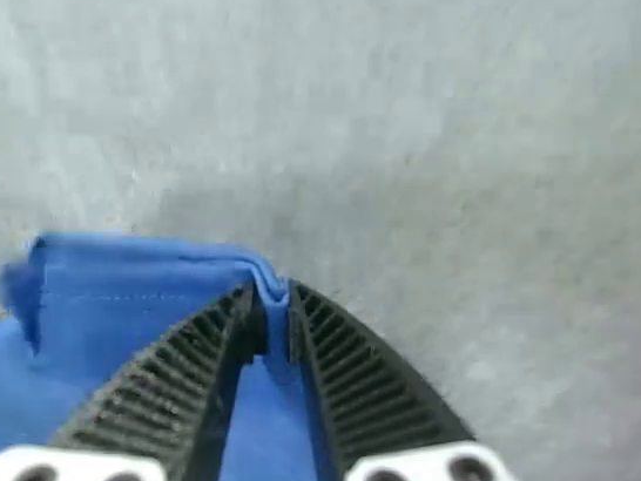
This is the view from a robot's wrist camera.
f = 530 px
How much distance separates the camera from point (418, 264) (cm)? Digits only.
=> 18.7
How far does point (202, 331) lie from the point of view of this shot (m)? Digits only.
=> 0.113
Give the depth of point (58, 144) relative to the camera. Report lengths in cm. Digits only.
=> 19.1
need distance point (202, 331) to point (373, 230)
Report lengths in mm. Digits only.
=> 89
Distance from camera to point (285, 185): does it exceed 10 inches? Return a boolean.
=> False
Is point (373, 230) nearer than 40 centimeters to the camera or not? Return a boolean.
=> True
